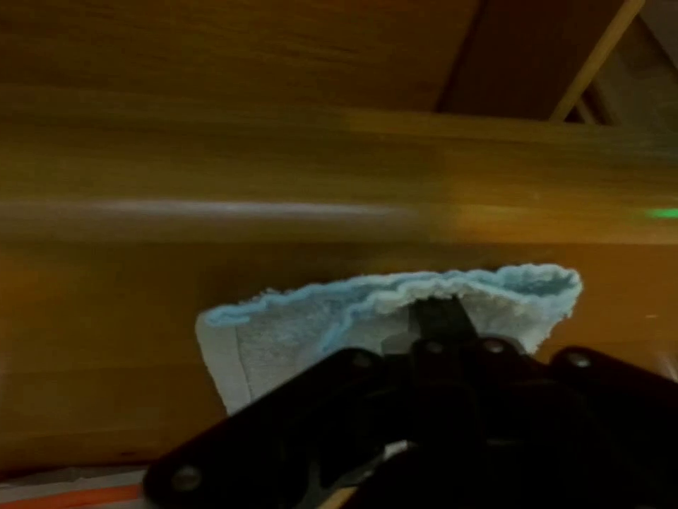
Query: how far the surface at (308, 147) from the pale blue-white cloth at pixel (289, 338)
Measure in metres. Number only.
Result: 0.060
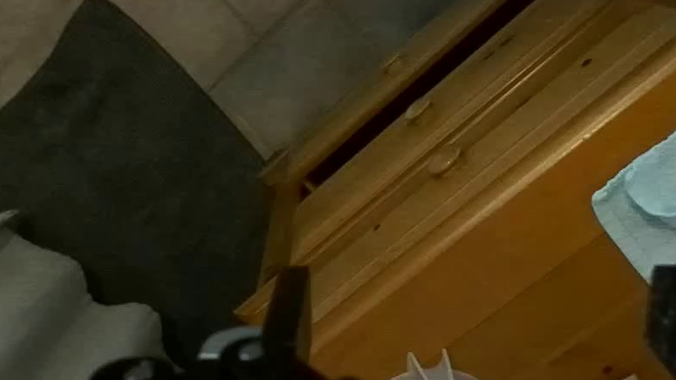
Query: how far the surface at (194, 258) from the top drawer at pixel (530, 109)
Measure in metres. Number only.
Result: 1.009
